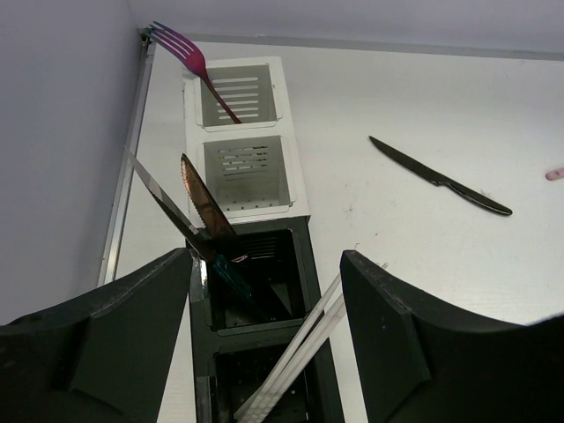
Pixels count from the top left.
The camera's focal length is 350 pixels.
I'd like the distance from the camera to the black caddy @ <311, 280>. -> Close to 28.4 cm.
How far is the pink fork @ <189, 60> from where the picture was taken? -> 34.1 cm, roughly.
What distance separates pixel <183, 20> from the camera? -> About 54.9 cm.
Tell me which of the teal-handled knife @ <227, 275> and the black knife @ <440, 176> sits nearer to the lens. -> The teal-handled knife is closer to the camera.
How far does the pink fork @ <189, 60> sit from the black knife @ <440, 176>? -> ~35.3 cm
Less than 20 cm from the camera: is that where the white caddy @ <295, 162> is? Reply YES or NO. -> NO
